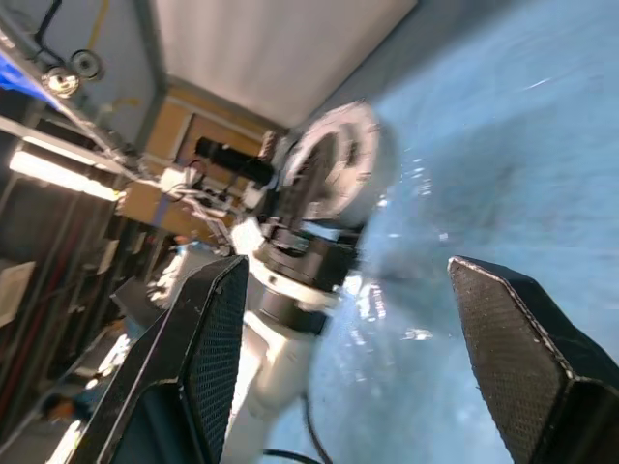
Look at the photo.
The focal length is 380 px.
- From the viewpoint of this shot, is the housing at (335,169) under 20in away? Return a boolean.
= True
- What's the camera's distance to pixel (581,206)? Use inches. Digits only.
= 7.8
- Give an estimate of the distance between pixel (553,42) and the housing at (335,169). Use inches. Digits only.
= 7.2
